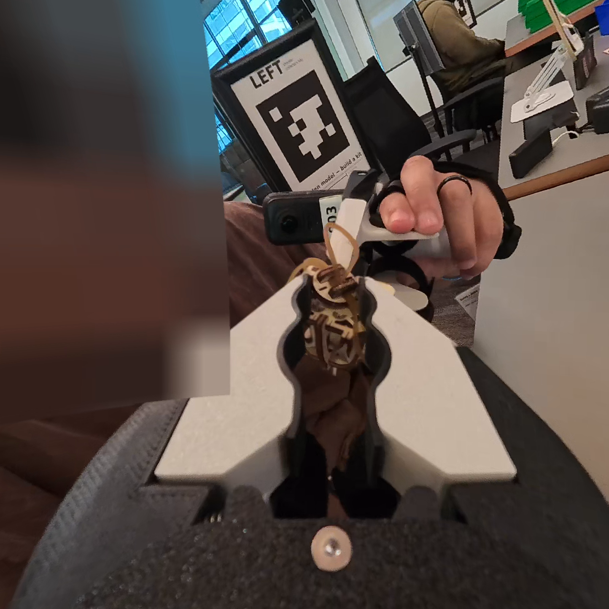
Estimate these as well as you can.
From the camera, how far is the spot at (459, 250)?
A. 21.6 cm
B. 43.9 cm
A
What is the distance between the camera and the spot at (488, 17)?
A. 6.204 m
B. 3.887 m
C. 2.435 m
B
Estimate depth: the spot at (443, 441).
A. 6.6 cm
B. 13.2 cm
A
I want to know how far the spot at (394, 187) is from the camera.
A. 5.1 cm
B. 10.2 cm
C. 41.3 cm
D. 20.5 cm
D
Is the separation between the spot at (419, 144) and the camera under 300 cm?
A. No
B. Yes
B
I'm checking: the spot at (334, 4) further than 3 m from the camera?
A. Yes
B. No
A
